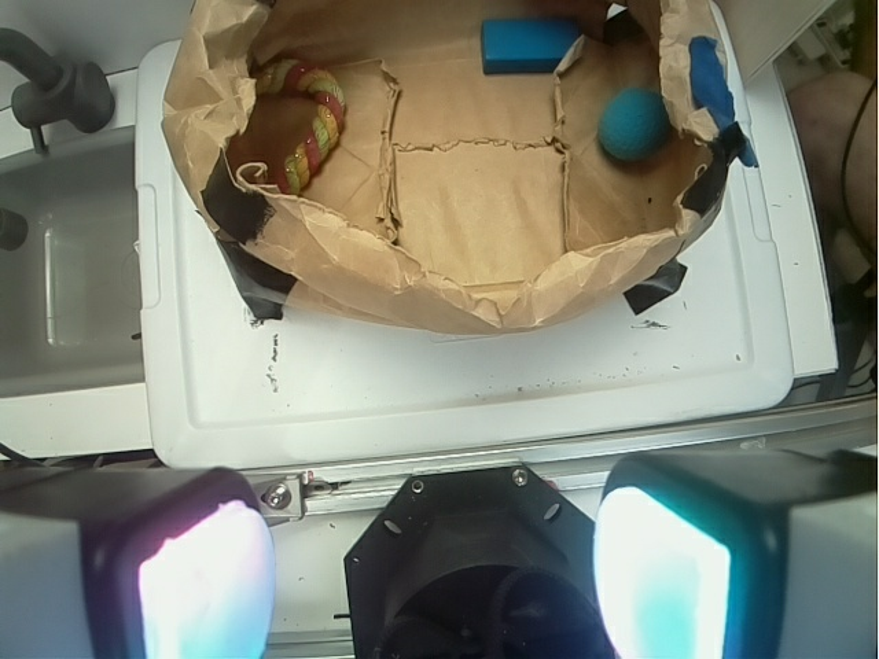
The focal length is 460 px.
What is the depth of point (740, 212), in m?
0.291
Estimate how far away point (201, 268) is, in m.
0.291
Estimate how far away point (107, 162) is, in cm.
32.4
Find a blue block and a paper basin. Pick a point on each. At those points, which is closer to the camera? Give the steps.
Blue block: at (529, 45), depth ~ 27.9 cm
Paper basin: at (412, 295), depth ~ 16.2 cm
Comparison: 16.2 < 27.9
Closer: paper basin
